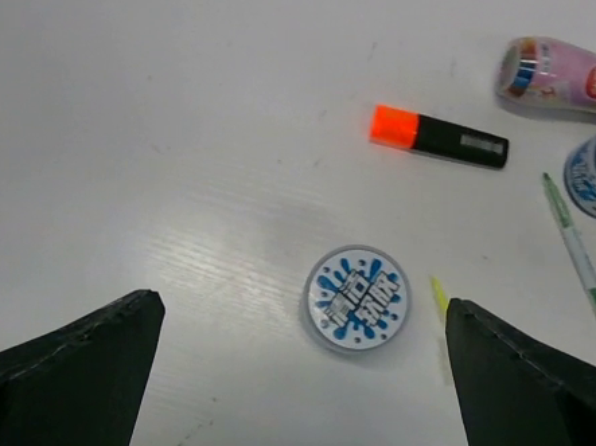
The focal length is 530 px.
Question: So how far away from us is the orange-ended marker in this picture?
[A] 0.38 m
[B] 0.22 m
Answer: [A]

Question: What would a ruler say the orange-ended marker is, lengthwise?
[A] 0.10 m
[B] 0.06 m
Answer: [A]

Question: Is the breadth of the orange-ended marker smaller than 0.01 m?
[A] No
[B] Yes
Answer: [A]

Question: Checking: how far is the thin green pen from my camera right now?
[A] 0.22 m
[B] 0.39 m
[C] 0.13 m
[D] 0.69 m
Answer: [B]

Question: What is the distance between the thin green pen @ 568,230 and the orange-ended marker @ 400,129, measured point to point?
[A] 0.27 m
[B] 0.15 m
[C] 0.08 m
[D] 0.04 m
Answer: [B]

